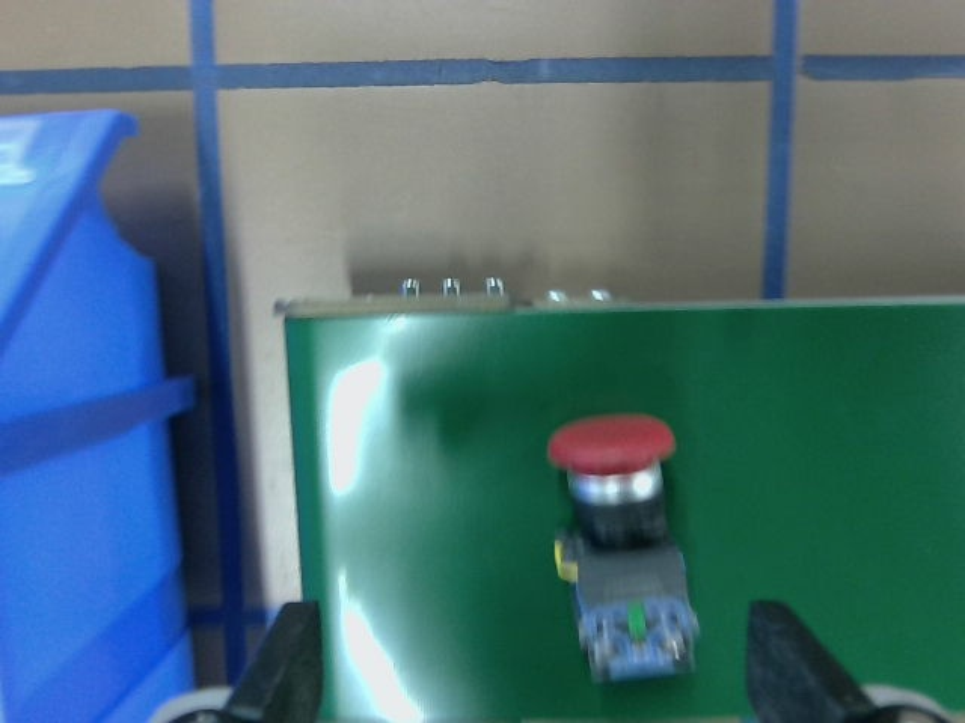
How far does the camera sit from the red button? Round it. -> About 9 inches
